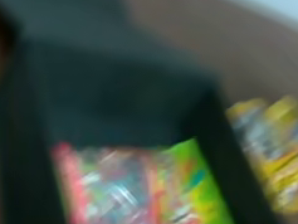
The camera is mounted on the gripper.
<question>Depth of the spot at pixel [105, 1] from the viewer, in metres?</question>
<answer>The depth is 0.541 metres.</answer>
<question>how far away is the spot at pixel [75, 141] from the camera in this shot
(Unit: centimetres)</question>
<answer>36.1 centimetres.</answer>
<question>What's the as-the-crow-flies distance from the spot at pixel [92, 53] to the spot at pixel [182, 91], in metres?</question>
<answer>It comes to 0.114 metres.</answer>
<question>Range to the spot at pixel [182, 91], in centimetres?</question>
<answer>41.4 centimetres, roughly.</answer>
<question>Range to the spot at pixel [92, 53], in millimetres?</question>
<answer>336 millimetres or so.</answer>
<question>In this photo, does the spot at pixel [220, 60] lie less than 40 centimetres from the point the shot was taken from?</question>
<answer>no</answer>
